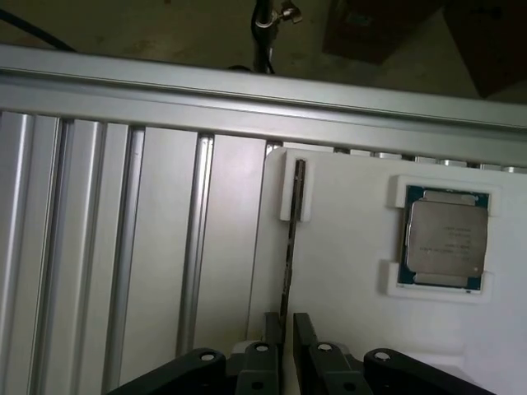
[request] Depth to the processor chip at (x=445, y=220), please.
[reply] About 17.0 centimetres.
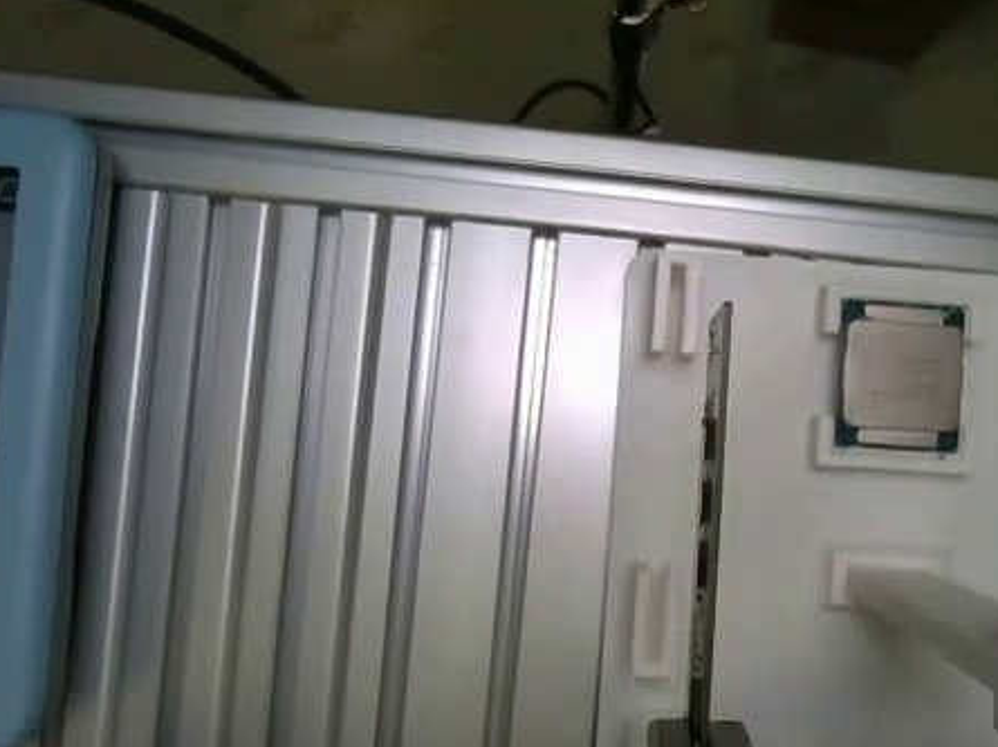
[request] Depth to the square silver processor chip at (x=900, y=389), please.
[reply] About 31.3 centimetres.
